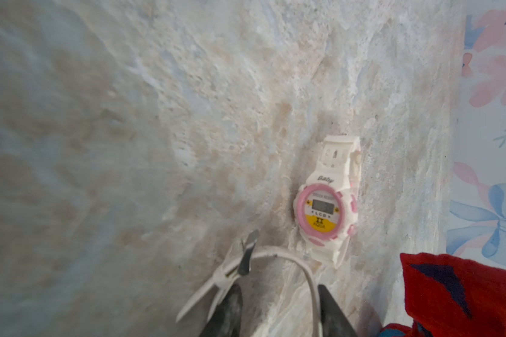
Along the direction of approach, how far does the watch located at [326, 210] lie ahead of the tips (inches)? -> roughly 0.8in
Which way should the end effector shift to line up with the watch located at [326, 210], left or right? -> right
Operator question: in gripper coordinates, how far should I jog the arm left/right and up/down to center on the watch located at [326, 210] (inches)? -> right: 0.9in, up: 1.1in
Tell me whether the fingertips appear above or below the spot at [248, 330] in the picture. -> above
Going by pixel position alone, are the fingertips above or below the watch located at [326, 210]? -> below
